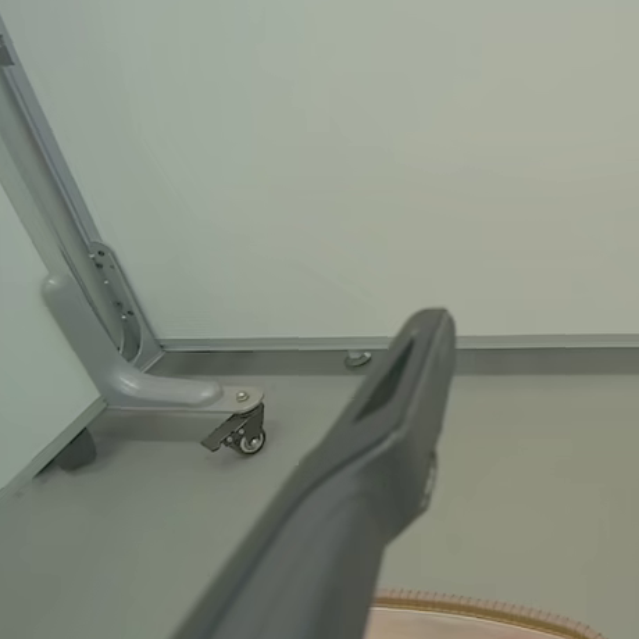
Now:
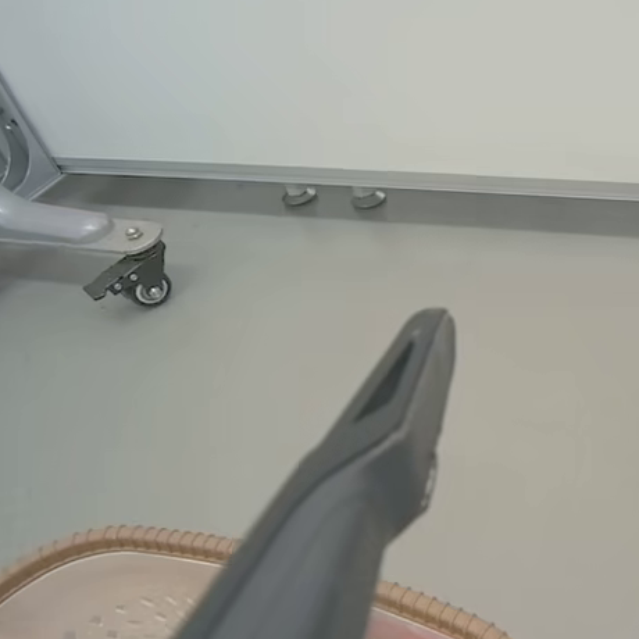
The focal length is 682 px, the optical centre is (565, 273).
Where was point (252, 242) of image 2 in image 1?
[323, 398]
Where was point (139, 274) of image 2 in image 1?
[245, 429]
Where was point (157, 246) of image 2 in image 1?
[259, 406]
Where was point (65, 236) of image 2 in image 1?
[186, 402]
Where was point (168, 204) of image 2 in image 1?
[246, 371]
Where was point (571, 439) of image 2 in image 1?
[601, 532]
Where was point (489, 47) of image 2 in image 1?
[518, 244]
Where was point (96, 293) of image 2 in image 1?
[212, 446]
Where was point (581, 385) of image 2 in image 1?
[603, 491]
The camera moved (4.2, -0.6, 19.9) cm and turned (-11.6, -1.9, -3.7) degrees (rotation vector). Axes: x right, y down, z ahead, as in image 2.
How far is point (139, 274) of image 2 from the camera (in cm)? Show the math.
In image 1: (245, 429)
Lens distortion: small
With the camera's turn undone = (245, 429) rotated by (11.6, 1.9, 3.7) degrees = (274, 268)
Disparity in x = 274 - 139 = 135 px
Pixels from centre = 274 - 565 = -291 px
Depth = (focal length * move right - pixels from centre * move ahead) / disparity = (682 * 4.2 - (-291) * 19.9) / 135 = (2864.4 - (-5790.9)) / 135 = 8655.3 / 135 = 64.1 cm
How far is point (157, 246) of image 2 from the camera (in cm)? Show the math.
In image 1: (259, 406)
Lens distortion: small
With the camera's turn undone = (259, 406) rotated by (11.6, 1.9, 3.7) degrees = (287, 247)
Disparity in x = 287 - 157 = 130 px
Pixels from centre = 287 - 565 = -278 px
Depth = (focal length * move right - pixels from centre * move ahead) / disparity = (682 * 4.2 - (-278) * 19.9) / 130 = (2864.4 - (-5532.2)) / 130 = 8396.6 / 130 = 64.6 cm
